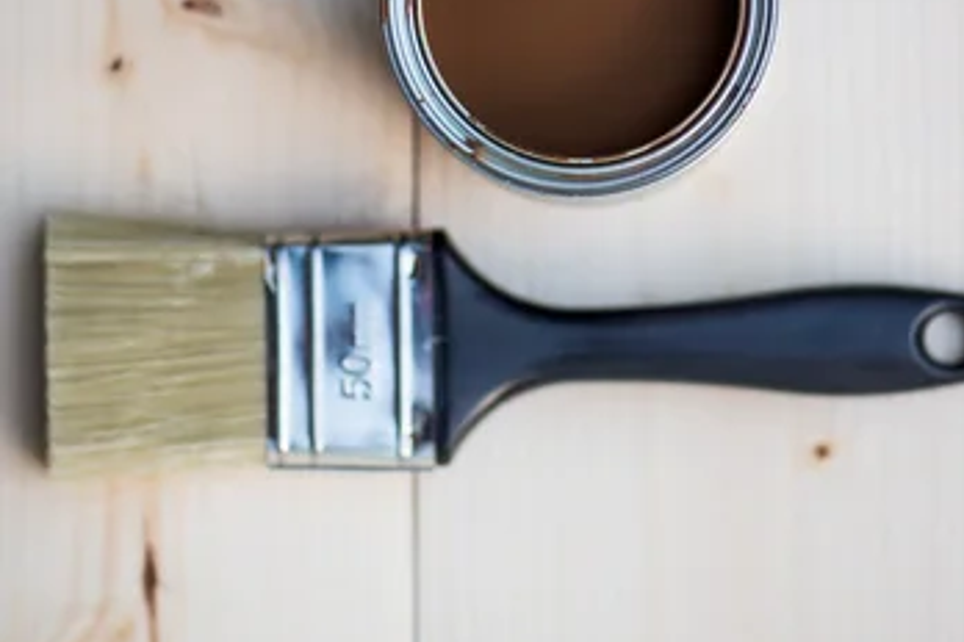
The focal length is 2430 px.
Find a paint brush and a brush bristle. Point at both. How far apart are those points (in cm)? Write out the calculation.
Paint brush: pixel (419, 350), depth ≈ 54.7 cm
Brush bristle: pixel (153, 347), depth ≈ 55.4 cm
Difference across the image ≈ 6.1 cm
Depth difference = 55.4 − 54.7 = 0.7 cm
Straight-line distance = √(difference across the image² + depth difference²) = √(6.1² + 0.7²) = 6.1 cm
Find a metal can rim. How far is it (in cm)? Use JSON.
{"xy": [422, 59], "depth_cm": 53.3}
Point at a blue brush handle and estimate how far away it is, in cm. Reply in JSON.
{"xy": [718, 341], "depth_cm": 55.2}
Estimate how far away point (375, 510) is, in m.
0.575
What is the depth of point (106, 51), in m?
0.580
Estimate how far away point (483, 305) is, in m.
0.553
